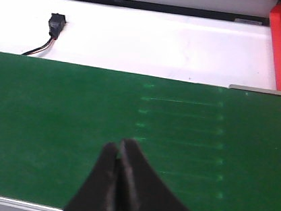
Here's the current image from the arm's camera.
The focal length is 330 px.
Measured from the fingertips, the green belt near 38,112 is 22.0 centimetres away.
